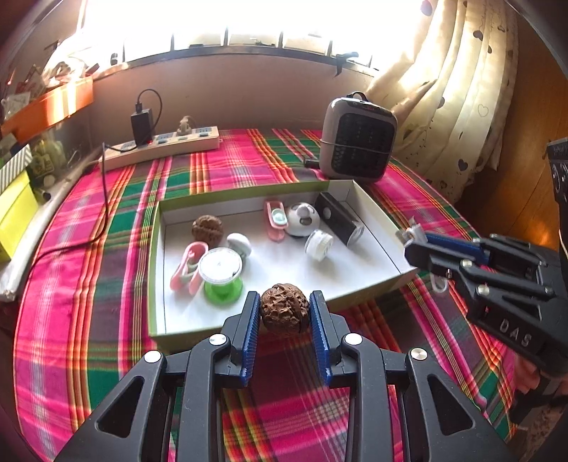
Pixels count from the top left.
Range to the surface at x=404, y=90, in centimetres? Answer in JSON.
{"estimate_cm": 43.2}
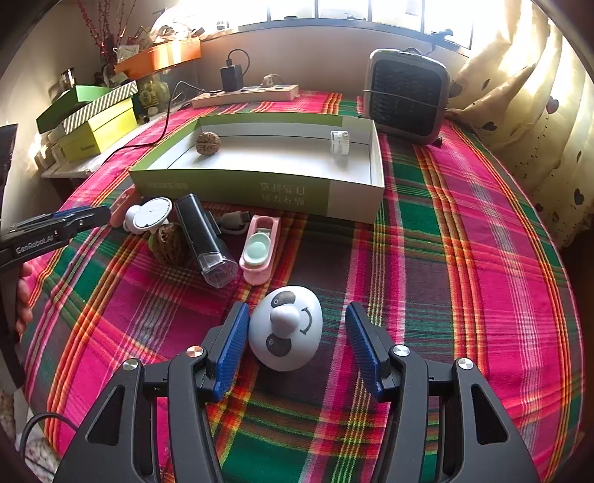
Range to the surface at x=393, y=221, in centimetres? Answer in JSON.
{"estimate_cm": 17.1}
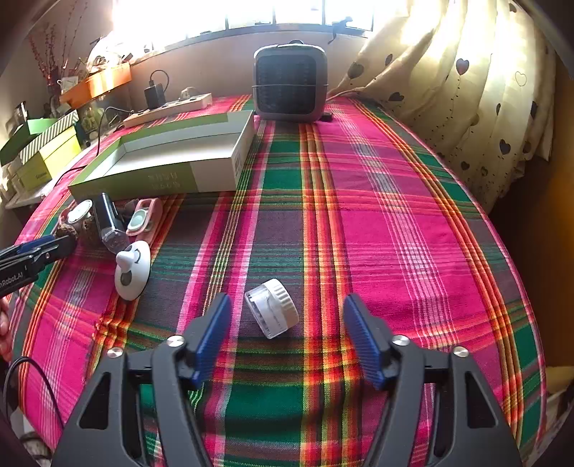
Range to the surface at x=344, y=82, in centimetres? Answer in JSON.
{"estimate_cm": 45.0}
